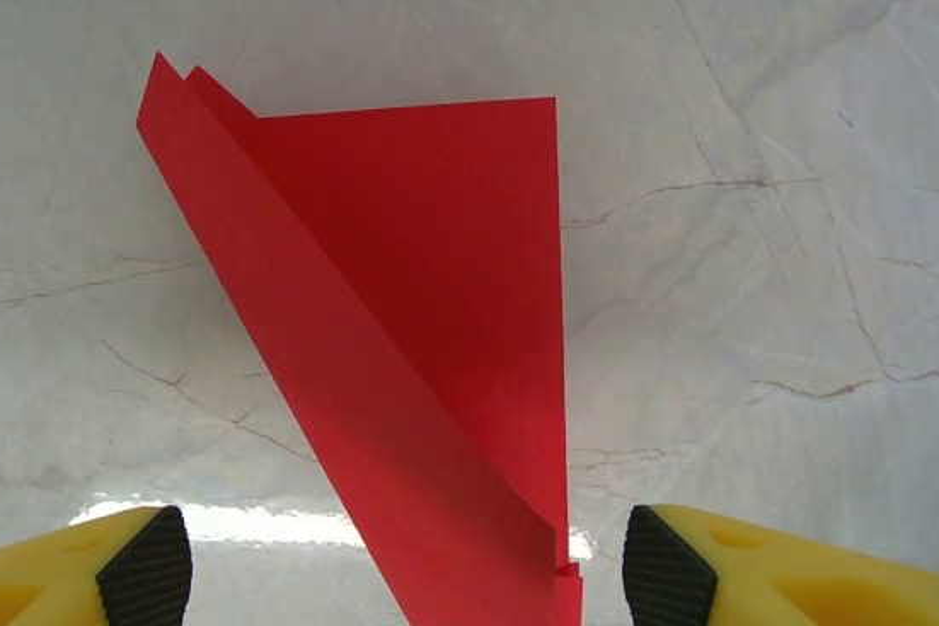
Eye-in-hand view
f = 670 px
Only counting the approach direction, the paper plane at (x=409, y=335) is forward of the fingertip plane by 5 centimetres.
